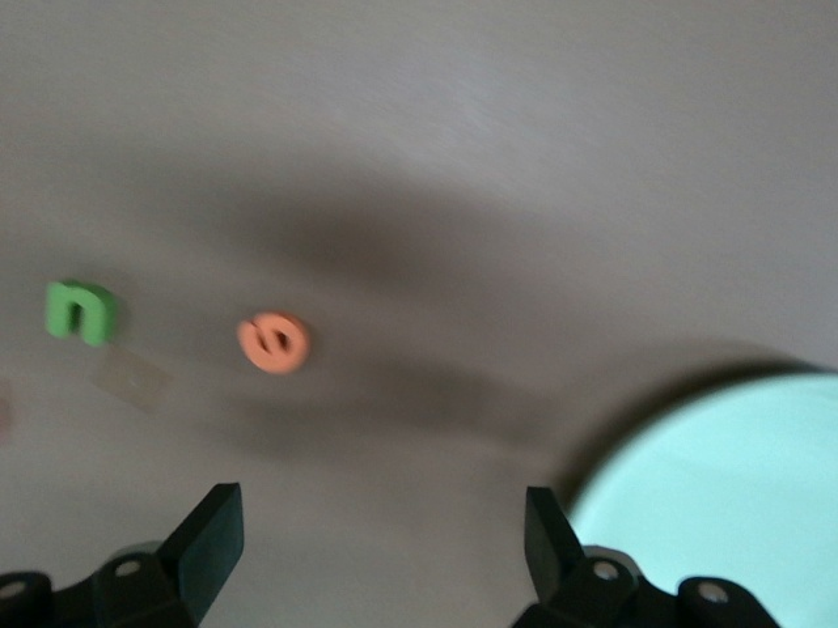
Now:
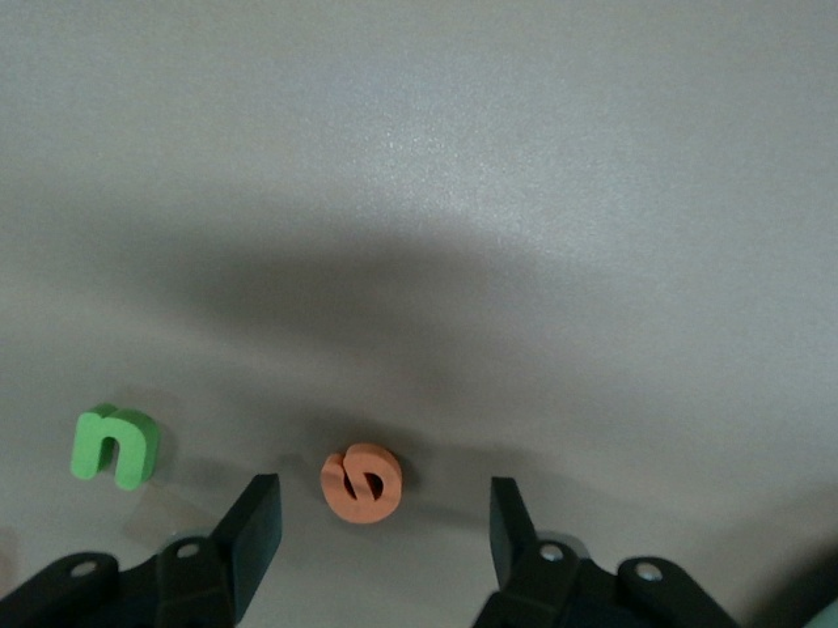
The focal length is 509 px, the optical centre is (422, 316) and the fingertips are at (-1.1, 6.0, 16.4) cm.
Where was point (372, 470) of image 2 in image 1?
[281, 330]
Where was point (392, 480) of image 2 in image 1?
[296, 339]
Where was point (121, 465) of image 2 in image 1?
[86, 326]
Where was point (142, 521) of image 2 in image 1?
[106, 372]
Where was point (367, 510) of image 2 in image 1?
[274, 360]
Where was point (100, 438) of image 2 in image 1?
[68, 304]
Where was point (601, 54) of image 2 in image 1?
out of view
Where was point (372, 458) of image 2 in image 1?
[282, 321]
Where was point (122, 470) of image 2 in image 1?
[87, 331]
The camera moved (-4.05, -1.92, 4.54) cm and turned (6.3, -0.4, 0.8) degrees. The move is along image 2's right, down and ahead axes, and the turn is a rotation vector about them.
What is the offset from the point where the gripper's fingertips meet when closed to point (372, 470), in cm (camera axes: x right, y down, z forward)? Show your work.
Same point in image 1: (281, 330)
Lens distortion: small
With the camera's turn undone = (281, 330) rotated by (-6.3, 0.4, -0.8) degrees = (284, 388)
Parallax in x = 284 - 372 = -88 px
Pixels from centre = 284 - 422 = -138 px
Depth = (focal length · move right - pixels from centre · move ahead) / parallax = (509 · (-4.05) - (-138) · 4.54) / (-88) = (-2061.45 - (-626.52)) / (-88) = -1434.93 / (-88) = 16.3 cm
Right of the camera = (x - centre x) · depth / focal length = (372 - 422) · 16.3 / 509 = -1.6 cm
Down from the camera = (y - centre y) · depth / focal length = (470 - 316) · 16.3 / 509 = 4.9 cm
Offset = (right, down, depth) - fingertips = (-1.6, 4.9, 16.3) - (-1.1, 6.0, 16.4) = (-0.5, -1.1, -0.1) cm
Is that point where the fingertips would close? maybe
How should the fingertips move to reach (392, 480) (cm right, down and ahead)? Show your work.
Same point in image 1: (296, 339)
Lens distortion: small
With the camera's turn undone = (296, 339) rotated by (-6.3, 0.4, -0.8) degrees = (299, 397)
Parallax in x = 299 - 392 = -93 px
Pixels from centre = 299 - 422 = -123 px
Depth = (focal length · move right - pixels from centre · move ahead) / parallax = (509 · (-4.05) - (-123) · 4.54) / (-93) = (-2061.45 - (-558.42)) / (-93) = -1503.03 / (-93) = 16.2 cm
Right of the camera = (x - centre x) · depth / focal length = (392 - 422) · 16.2 / 509 = -1.0 cm
Down from the camera = (y - centre y) · depth / focal length = (480 - 316) · 16.2 / 509 = 5.2 cm
Offset = (right, down, depth) - fingertips = (-1.0, 5.2, 16.2) - (-1.1, 6.0, 16.4) = (0.1, -0.8, -0.2) cm
Is that point where the fingertips would close? yes
